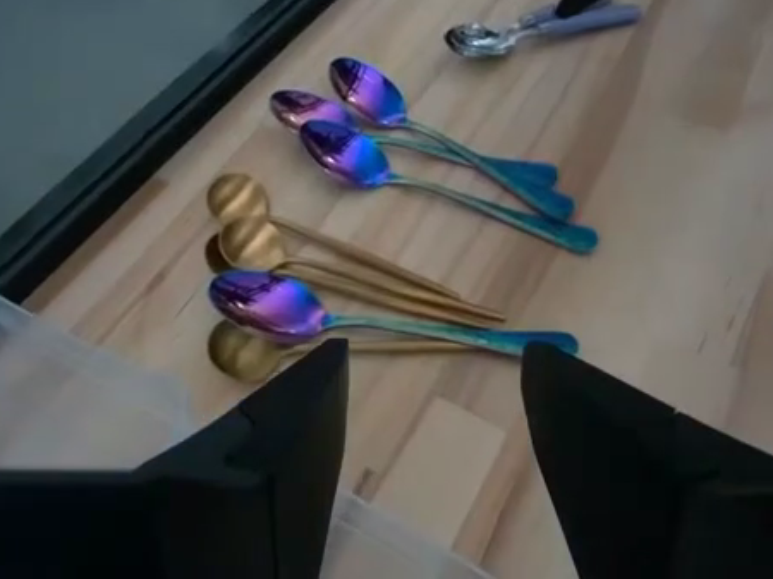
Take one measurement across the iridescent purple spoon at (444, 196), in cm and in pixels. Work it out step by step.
Physical span ≈ 19.6 cm
Edge pixels: (301, 136), (581, 254)
Apparent span = √((581 - 301)² + (254 - 136)²) = 304 px
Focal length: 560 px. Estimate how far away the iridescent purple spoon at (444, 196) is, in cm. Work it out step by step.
Distance from the camera = focal length × physical span / apparent span = 560 × 19.6 / 304 = 36.1 cm
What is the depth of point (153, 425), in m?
0.299
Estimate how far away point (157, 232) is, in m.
0.369
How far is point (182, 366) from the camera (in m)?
0.316
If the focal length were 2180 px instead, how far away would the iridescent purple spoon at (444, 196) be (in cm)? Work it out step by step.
Distance from the camera = focal length × physical span / apparent span = 2180 × 19.6 / 304 = 140.6 cm
